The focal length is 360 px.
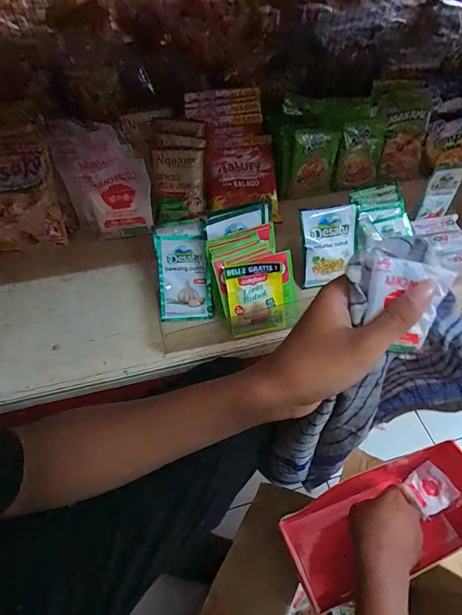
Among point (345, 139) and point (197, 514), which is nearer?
point (197, 514)

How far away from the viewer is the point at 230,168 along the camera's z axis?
59.8 cm

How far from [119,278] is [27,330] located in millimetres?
133

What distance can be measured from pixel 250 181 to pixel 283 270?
22.6 cm

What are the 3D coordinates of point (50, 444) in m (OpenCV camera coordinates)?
(-0.166, 0.127, 0.325)

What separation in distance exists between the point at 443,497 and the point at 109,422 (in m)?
0.48

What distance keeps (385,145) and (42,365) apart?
0.65m

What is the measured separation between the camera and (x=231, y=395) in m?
0.26

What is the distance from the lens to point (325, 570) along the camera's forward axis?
43.5 cm

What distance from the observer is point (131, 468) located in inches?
11.78

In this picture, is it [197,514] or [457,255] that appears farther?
[457,255]

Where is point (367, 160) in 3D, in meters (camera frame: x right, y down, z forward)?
(0.240, -0.258, 0.640)

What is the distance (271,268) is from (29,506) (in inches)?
13.24

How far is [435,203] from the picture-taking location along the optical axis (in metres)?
0.55

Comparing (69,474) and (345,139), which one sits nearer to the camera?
(69,474)

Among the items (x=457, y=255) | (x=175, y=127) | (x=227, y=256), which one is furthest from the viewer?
(x=175, y=127)

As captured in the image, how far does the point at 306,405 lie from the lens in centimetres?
25.1

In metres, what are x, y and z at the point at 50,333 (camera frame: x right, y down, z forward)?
(-0.227, 0.034, 0.455)

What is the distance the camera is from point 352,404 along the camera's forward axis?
0.29m

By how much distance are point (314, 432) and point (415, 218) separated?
1.343 feet

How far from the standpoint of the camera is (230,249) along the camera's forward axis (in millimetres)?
430

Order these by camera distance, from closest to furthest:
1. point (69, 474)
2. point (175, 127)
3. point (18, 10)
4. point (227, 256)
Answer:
1. point (69, 474)
2. point (227, 256)
3. point (175, 127)
4. point (18, 10)

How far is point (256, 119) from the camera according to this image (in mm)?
587
